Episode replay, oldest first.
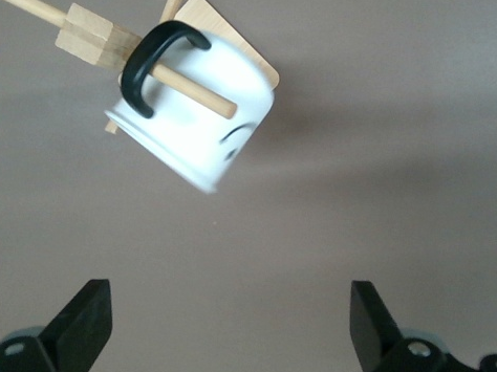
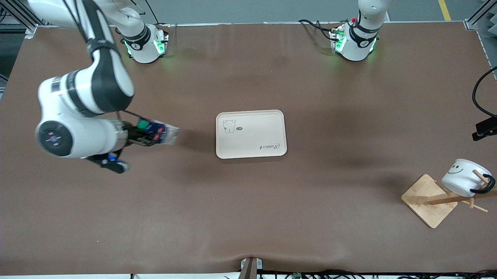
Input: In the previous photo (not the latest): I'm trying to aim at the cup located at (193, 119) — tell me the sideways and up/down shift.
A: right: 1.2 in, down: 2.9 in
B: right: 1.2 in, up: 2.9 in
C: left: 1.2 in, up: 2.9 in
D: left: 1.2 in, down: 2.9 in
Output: C
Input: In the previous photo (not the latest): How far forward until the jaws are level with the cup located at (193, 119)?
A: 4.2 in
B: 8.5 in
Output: A
